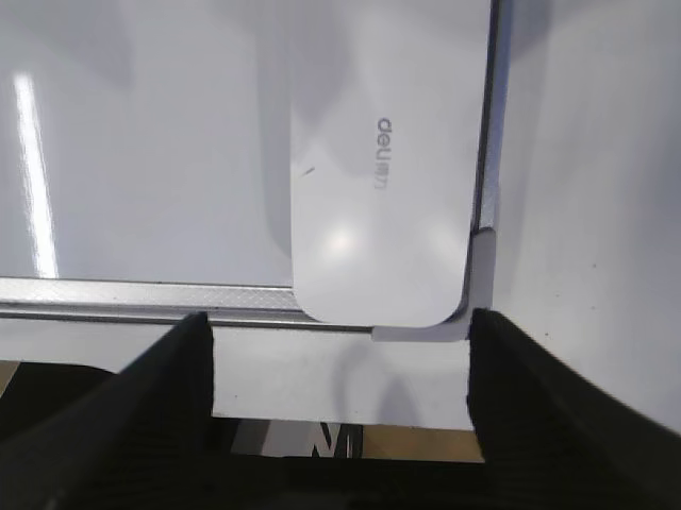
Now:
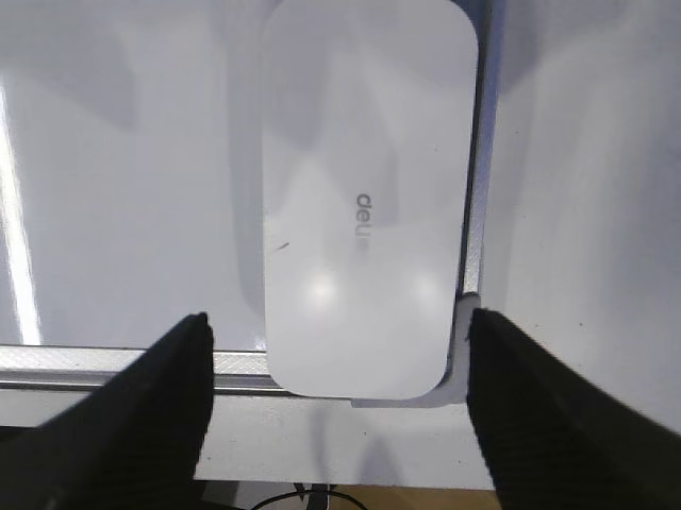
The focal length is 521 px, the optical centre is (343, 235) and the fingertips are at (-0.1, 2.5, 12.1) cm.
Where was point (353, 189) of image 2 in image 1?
[375, 115]
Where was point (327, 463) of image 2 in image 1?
[347, 403]
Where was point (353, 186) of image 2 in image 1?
[374, 113]
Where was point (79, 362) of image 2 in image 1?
[115, 296]
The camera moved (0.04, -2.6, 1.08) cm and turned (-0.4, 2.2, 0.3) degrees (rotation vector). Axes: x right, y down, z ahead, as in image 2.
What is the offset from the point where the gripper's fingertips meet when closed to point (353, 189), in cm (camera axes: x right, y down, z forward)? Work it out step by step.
In image 1: (375, 115)
Lens distortion: small
With the camera's turn undone = (375, 115) rotated by (0.4, -2.2, -0.3) degrees = (354, 111)
Shift in y = 111 − 189 = -78 px
Pixels from centre = 111 − 235 = -124 px
Depth = (focal length × move down − pixels from centre × move ahead) / shift = (521 × (-2.6) − (-124) × 1.08) / (-78) = (-1354.6 − (-133.92)) / (-78) = -1220.68 / (-78) = 15.6 cm
Right of the camera = (x − centre x) × depth / focal length = (353 − 343) × 15.6 / 521 = 0.3 cm
Down from the camera = (y − centre y) × depth / focal length = (189 − 235) × 15.6 / 521 = -1.4 cm
From the fingertips = (right, down, depth) − fingertips = (0.3, -1.4, 15.6) − (-0.1, 2.5, 12.1) = (0.4, -3.9, 3.5) cm
Between the fingers? no
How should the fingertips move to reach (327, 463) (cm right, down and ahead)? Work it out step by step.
In image 1: (347, 403)
Lens distortion: small
With the camera's turn undone = (347, 403) rotated by (0.4, -2.2, -0.3) degrees = (328, 399)
Shift in y = 399 − 463 = -64 px
Pixels from centre = 399 − 235 = 164 px
Depth = (focal length × move down − pixels from centre × move ahead) / shift = (521 × (-2.6) − 164 × 1.08) / (-64) = (-1354.6 − 177.12) / (-64) = -1531.72 / (-64) = 23.9 cm
Right of the camera = (x − centre x) × depth / focal length = (327 − 343) × 23.9 / 521 = -0.7 cm
Down from the camera = (y − centre y) × depth / focal length = (463 − 235) × 23.9 / 521 = 10.5 cm
From the fingertips = (right, down, depth) − fingertips = (-0.7, 10.5, 23.9) − (-0.1, 2.5, 12.1) = (-0.6, 8.0, 11.8) cm
Between the fingers? no
